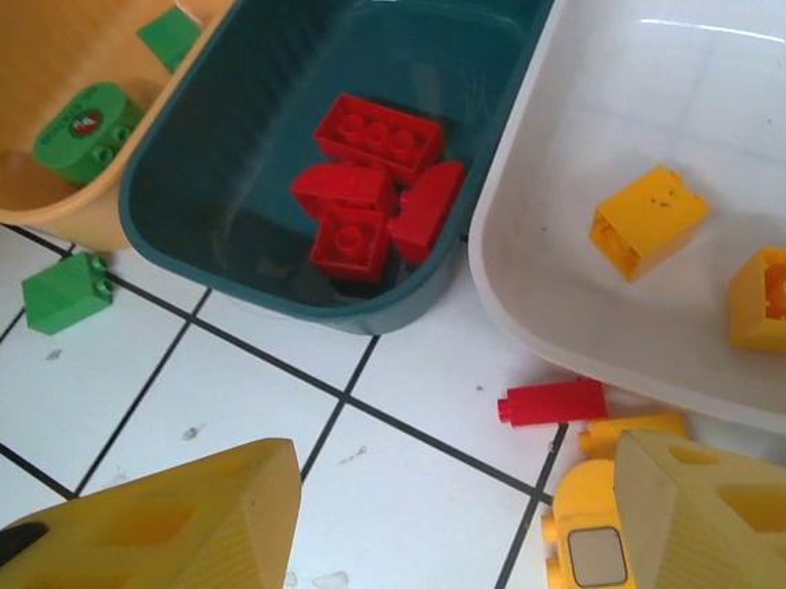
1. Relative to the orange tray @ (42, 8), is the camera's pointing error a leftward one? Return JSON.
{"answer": "no"}
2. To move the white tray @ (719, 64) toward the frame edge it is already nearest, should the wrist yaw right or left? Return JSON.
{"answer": "left"}
